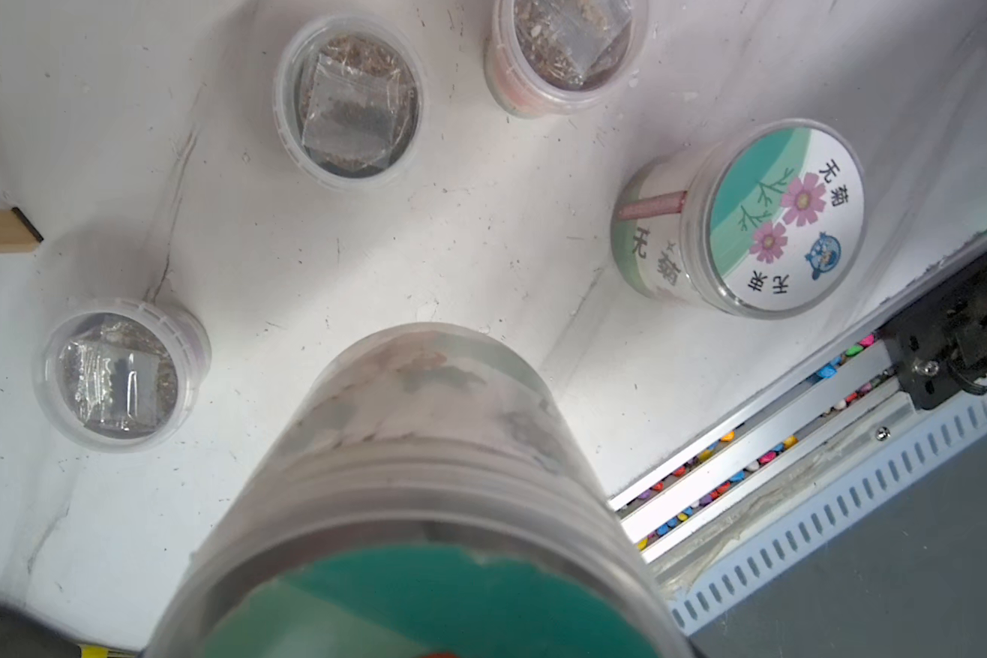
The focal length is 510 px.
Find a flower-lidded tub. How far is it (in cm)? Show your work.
Position in the image: (736, 229)
Edge pixels: (716, 144), (770, 318)
Size in pixels = √((770 − 716)² + (318 − 144)²) = 182 px
Actual size ≈ 8.0 cm
Distance = focal length × actual size ÷ size in pixels = 510 × 8.0 ÷ 182 = 22.4 cm
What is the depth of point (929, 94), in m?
0.32
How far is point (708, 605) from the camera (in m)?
0.38
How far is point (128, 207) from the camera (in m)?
0.28
